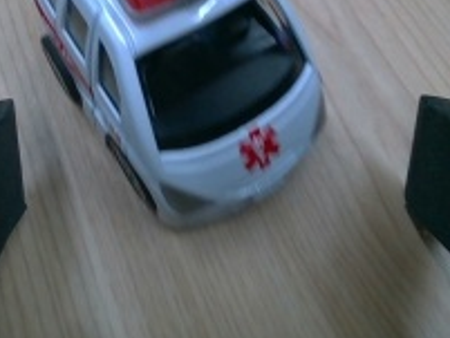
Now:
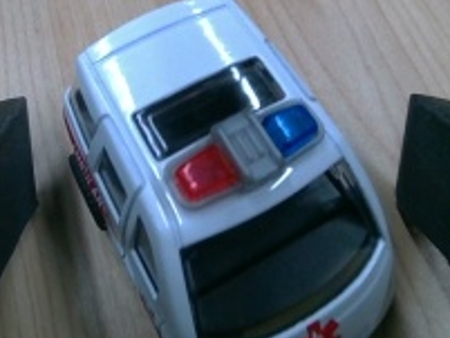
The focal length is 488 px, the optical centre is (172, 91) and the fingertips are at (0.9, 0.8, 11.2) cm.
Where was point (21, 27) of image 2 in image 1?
out of view
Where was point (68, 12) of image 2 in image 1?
out of view
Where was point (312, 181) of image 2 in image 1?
[242, 3]
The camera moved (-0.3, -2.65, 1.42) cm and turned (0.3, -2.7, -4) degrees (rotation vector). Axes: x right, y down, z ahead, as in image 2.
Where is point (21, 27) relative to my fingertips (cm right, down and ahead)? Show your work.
Match in image 1: out of view, so can't triangulate
Depth by eye ~ 13.0 cm
Right of the camera = (x - centre x) * depth / focal length = (21 - 172) * 13.0 / 488 = -4.0 cm
Down from the camera = (y - centre y) * depth / focal length = (27 - 91) * 13.0 / 488 = -1.7 cm
Offset = (right, down, depth) - fingertips = (-4.0, -1.7, 13.0) - (0.9, 0.8, 11.2) = (-4.9, -2.5, 1.8) cm
Between the fingers? no
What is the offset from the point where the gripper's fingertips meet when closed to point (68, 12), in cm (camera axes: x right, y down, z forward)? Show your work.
Match in image 1: out of view, so can't triangulate
Depth by eye ~ 13.3 cm
Right of the camera = (x - centre x) * depth / focal length = (68 - 172) * 13.3 / 488 = -2.8 cm
Down from the camera = (y - centre y) * depth / focal length = (12 - 91) * 13.3 / 488 = -2.2 cm
Offset = (right, down, depth) - fingertips = (-2.8, -2.2, 13.3) - (0.9, 0.8, 11.2) = (-3.7, -3.0, 2.1) cm
Between the fingers? no
